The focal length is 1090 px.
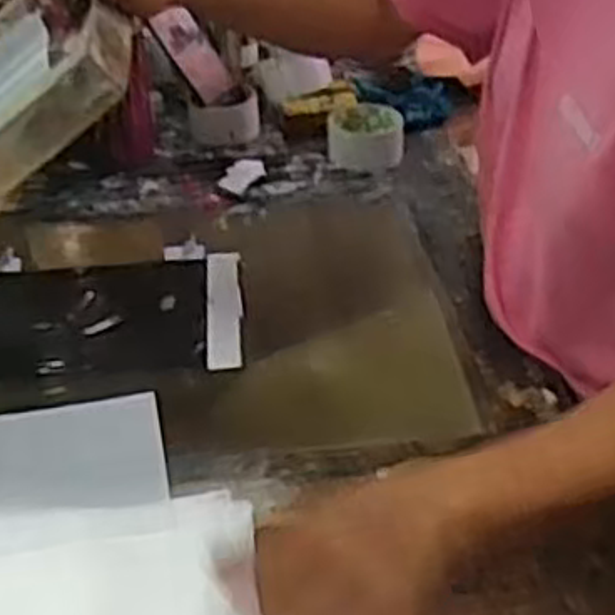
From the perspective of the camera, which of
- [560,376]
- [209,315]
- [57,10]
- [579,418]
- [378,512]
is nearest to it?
[378,512]

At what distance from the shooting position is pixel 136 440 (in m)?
0.892

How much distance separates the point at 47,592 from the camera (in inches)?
29.06

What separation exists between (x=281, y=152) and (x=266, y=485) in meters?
0.586

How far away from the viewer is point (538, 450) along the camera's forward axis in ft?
2.234

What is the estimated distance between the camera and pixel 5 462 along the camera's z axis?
0.877 m

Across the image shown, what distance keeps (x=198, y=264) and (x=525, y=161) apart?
35.9 centimetres

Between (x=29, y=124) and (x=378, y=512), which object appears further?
(x=29, y=124)

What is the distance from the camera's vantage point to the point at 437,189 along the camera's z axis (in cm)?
124.0

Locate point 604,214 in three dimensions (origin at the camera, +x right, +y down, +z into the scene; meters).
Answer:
(0.231, -0.072, 0.838)

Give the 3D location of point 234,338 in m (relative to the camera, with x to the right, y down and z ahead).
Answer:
(-0.066, 0.028, 1.006)

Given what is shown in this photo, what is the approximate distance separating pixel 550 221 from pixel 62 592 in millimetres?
470

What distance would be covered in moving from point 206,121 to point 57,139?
56.9 cm

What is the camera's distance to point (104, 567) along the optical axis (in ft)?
2.491

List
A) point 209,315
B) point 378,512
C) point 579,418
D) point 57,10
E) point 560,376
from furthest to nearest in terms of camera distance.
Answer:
point 209,315 > point 560,376 > point 57,10 > point 579,418 > point 378,512

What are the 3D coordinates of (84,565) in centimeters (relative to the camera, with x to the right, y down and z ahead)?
(-15.4, 17.8, 76.2)

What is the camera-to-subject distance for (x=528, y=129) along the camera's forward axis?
0.926 m

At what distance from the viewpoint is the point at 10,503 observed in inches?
32.72

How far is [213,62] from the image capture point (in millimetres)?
1365

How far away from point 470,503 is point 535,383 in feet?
1.041

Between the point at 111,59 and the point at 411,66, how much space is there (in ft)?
2.427

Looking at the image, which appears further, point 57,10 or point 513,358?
point 513,358
